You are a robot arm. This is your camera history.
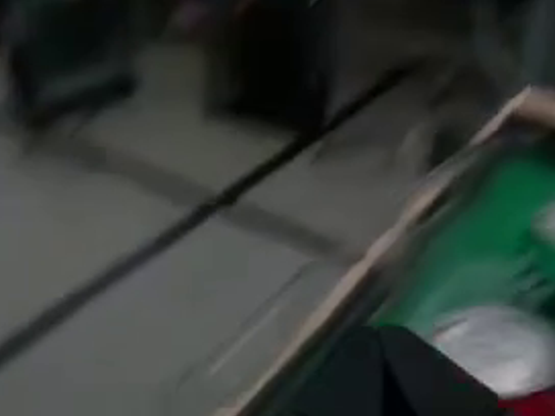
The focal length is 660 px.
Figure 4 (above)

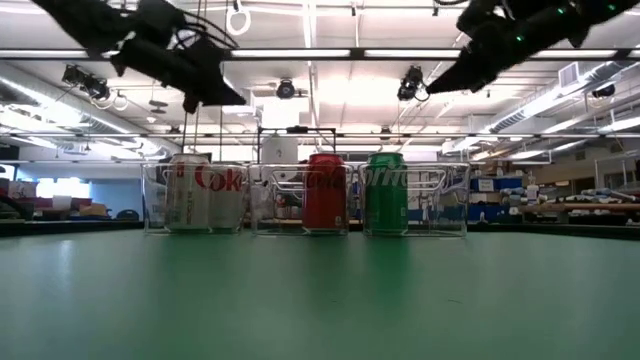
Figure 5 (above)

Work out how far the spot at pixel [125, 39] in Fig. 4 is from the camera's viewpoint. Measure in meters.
2.89
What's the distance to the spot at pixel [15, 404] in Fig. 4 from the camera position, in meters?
1.52
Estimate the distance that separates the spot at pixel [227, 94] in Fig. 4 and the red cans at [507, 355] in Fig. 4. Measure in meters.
2.49
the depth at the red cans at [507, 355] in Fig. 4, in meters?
0.28
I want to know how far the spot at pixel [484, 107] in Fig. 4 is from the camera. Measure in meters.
2.87
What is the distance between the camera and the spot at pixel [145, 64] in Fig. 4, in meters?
3.23
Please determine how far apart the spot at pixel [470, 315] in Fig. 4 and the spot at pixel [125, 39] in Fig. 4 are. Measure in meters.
2.80
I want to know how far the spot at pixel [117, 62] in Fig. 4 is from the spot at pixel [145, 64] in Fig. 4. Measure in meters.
0.35
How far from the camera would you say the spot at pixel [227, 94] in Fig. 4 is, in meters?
2.70
